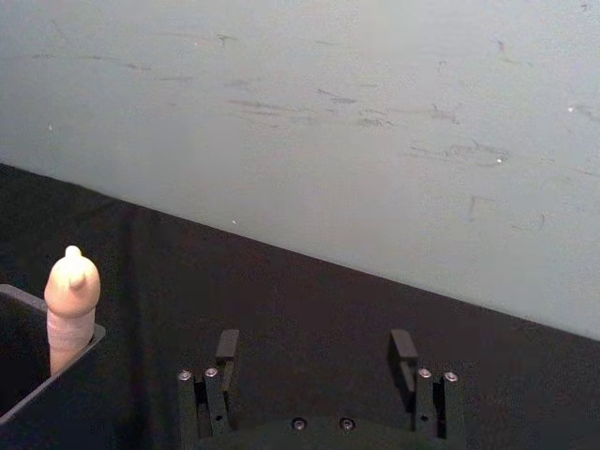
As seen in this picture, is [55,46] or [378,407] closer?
[378,407]

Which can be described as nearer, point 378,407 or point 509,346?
point 378,407

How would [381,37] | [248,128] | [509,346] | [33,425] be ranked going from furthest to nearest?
[248,128] > [509,346] > [381,37] > [33,425]

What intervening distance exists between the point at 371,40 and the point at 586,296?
0.317 metres

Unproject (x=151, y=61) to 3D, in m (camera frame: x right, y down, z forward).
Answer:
(-0.162, -0.181, 0.404)

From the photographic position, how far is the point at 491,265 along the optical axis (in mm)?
372

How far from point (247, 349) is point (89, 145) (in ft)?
1.202

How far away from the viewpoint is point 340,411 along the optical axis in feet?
0.903

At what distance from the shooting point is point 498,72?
29.9 cm

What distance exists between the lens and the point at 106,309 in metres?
0.330

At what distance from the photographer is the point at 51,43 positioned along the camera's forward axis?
441mm

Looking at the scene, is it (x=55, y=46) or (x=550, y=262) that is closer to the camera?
(x=550, y=262)

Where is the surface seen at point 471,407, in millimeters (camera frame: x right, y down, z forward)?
(135, 142, 286)

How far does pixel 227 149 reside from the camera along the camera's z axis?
421mm

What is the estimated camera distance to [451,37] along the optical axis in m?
0.299

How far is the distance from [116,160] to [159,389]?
0.328 meters

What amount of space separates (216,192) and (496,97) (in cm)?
31.1

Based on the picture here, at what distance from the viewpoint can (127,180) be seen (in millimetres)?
496

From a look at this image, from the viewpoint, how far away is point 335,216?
16.11 inches

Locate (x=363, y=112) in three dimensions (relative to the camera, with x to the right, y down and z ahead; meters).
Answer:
(0.062, -0.107, 0.350)

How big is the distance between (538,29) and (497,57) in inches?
1.22

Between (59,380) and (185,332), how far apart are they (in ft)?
0.640

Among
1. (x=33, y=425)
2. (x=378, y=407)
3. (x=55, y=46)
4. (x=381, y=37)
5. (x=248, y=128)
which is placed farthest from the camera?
(x=55, y=46)
